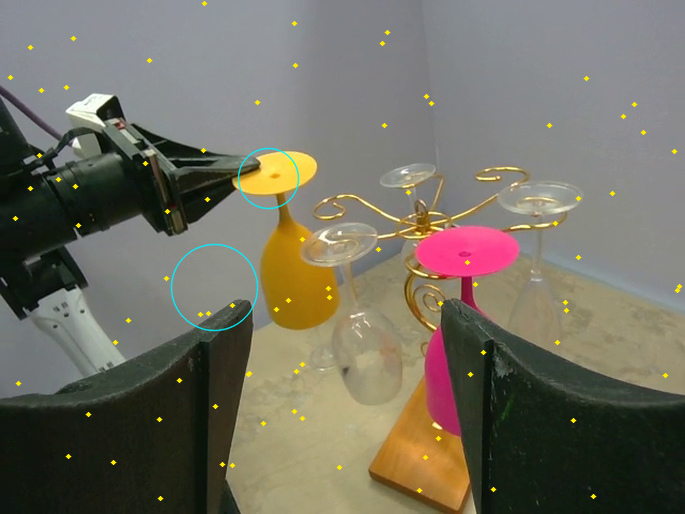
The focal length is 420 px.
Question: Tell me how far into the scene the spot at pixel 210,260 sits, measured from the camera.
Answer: ~83.0 cm

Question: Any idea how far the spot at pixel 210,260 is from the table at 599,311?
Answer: ~71.8 cm

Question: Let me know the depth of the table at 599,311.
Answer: ~71.0 cm

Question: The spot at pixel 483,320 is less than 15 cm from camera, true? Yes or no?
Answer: yes

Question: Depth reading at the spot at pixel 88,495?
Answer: ~6.2 cm

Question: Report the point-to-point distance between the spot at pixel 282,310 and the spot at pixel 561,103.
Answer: ~61.5 cm

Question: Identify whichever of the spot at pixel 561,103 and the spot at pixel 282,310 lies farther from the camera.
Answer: the spot at pixel 561,103

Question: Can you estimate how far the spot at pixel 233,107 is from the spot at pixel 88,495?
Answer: ~78.3 cm

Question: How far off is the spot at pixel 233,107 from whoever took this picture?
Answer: ~75.8 cm

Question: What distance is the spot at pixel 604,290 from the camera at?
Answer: ~75.0 cm

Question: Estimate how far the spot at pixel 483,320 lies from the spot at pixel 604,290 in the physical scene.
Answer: ~76.0 cm

